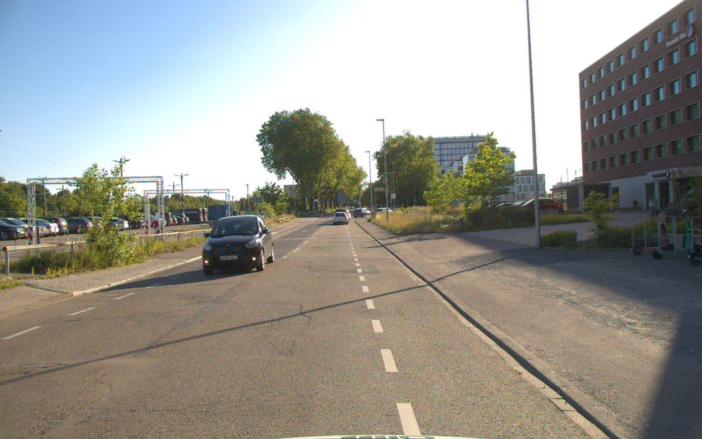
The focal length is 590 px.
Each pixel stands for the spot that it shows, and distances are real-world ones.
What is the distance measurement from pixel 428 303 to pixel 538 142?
509 inches

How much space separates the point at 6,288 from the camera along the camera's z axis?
13.4m

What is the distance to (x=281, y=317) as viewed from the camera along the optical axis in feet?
28.1

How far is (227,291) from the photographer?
11.3m

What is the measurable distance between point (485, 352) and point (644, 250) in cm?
1139

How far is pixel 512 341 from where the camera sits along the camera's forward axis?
708cm

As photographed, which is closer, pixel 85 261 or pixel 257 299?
pixel 257 299

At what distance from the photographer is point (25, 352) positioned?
6.76m

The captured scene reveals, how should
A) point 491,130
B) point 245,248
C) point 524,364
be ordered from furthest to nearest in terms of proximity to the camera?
point 491,130 > point 245,248 > point 524,364

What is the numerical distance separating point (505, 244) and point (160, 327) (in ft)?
50.5

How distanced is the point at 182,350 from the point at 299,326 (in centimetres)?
175

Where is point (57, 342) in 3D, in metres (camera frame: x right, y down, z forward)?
(-3.66, 1.48, 7.23)

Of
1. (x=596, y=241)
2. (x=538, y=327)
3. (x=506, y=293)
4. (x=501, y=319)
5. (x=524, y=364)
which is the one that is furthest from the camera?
(x=596, y=241)

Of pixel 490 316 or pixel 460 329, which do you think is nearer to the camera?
pixel 460 329

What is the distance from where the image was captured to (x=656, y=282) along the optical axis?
10.4 m

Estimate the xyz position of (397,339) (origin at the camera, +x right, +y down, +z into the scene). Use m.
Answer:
(0.50, 1.43, 7.15)

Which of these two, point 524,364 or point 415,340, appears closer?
point 524,364

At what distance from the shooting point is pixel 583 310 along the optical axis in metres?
8.41

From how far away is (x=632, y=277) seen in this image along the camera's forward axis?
11.2 m

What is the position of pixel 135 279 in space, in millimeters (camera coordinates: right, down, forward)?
(-5827, 1589, 15579)

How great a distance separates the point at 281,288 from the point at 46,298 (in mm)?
4891

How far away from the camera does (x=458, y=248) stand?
21018mm

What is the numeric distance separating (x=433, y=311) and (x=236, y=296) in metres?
3.64
